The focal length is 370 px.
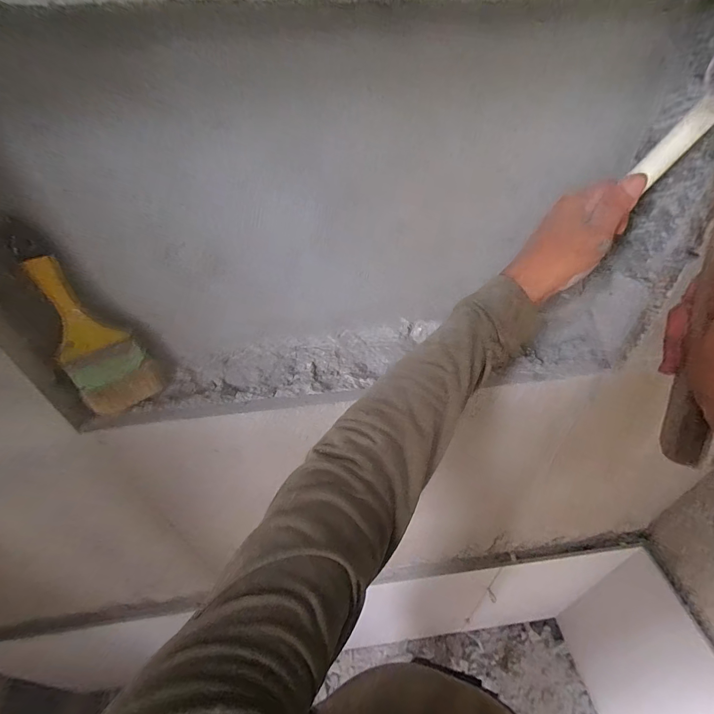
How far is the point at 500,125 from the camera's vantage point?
34.1cm

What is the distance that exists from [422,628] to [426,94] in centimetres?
140.1

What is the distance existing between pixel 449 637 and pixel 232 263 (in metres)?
1.373

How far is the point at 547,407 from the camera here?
0.487m

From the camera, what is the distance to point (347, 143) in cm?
34.0

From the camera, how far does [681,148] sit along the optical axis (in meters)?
0.303

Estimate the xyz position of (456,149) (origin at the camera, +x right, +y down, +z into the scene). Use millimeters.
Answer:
(95, -198, 353)

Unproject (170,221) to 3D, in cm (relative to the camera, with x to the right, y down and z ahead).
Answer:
(-17.7, -12.9, 35.3)

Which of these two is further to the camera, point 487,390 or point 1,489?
point 1,489

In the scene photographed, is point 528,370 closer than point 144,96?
No

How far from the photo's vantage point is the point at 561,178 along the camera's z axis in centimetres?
38.0

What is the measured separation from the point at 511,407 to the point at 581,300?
0.565ft

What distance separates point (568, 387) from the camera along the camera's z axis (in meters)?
0.465

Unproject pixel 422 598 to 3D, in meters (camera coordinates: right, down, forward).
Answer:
(0.210, 0.774, 1.187)

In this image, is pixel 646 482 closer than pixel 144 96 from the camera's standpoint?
No

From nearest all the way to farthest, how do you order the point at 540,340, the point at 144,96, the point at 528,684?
the point at 144,96
the point at 540,340
the point at 528,684

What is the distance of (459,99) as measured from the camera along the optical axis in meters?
0.326

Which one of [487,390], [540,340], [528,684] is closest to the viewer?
[487,390]

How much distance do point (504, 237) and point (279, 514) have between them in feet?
1.175

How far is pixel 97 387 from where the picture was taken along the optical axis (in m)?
0.407

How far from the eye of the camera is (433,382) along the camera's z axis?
309 millimetres

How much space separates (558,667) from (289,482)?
1433mm

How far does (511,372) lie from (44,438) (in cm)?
61.4
